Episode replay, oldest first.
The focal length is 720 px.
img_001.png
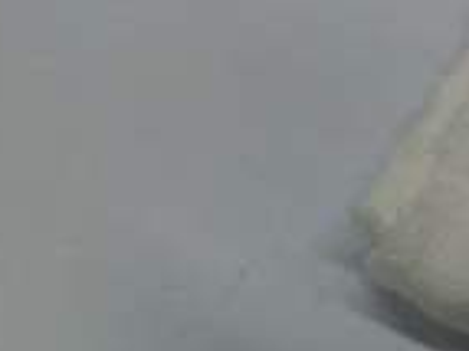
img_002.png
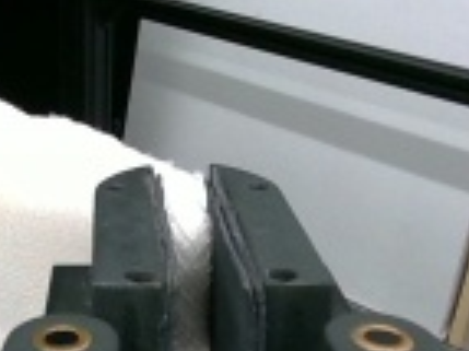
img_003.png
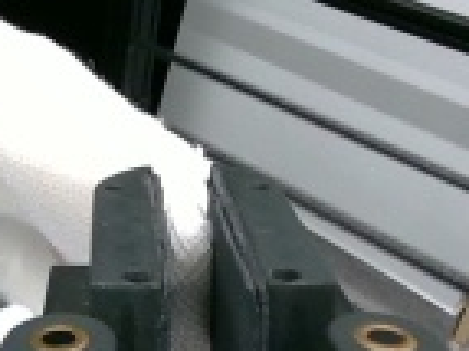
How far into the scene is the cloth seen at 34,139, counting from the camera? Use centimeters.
12.3
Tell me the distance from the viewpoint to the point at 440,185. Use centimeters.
145.1
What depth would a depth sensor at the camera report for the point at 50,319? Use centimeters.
7.1
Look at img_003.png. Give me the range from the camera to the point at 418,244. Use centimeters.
152.1
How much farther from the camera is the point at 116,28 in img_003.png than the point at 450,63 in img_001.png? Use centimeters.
121.6
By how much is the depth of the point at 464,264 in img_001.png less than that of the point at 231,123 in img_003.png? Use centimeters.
157.1
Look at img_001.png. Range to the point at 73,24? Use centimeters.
23.7
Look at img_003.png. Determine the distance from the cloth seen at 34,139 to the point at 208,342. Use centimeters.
4.7
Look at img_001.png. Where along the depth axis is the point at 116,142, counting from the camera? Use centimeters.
19.7
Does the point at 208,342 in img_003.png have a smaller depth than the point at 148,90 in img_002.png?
Yes.
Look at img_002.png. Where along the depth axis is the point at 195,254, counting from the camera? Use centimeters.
10.0
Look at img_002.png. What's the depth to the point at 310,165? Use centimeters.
152.9
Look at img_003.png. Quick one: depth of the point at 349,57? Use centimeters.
149.0
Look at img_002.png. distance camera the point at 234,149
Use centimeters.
162.9
